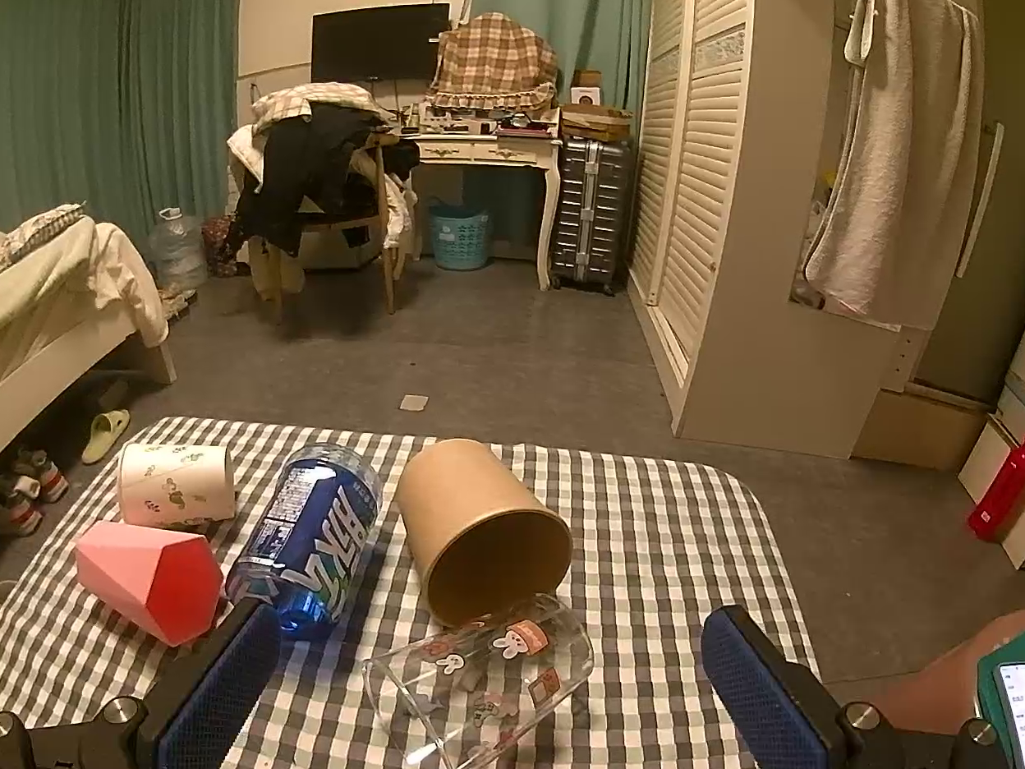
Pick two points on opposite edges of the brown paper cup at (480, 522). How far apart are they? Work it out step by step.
Actual size ≈ 7.3 cm
Edges: (409, 546), (540, 503)
Apparent size = √((540 - 409)² + (546 - 503)²) = 138 px
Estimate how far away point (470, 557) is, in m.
0.30
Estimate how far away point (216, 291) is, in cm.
218.8
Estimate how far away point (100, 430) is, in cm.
119.7
